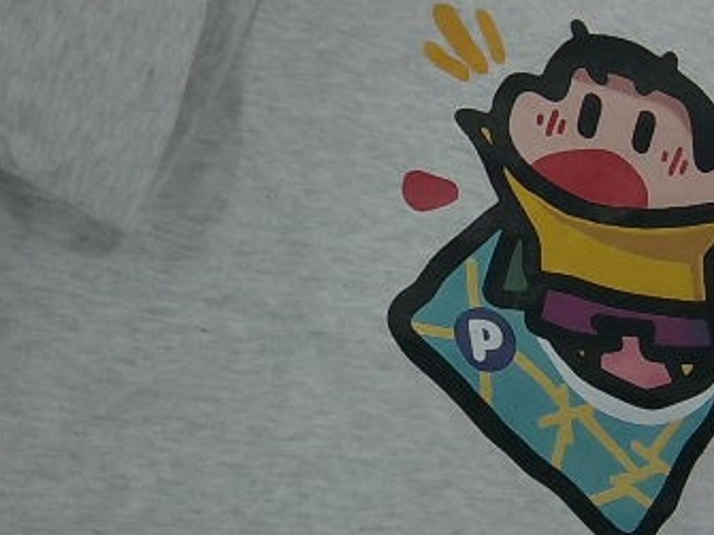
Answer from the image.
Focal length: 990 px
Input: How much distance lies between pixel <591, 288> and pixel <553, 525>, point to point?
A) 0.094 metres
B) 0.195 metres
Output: A
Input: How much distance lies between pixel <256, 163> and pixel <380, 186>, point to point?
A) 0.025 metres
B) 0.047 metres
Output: B
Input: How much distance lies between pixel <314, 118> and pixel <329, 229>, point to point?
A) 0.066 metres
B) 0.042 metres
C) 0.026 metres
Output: B
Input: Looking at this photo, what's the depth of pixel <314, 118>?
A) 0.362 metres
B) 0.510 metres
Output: A
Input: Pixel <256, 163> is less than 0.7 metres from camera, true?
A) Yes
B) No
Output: A
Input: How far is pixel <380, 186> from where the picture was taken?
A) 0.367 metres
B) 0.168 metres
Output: A
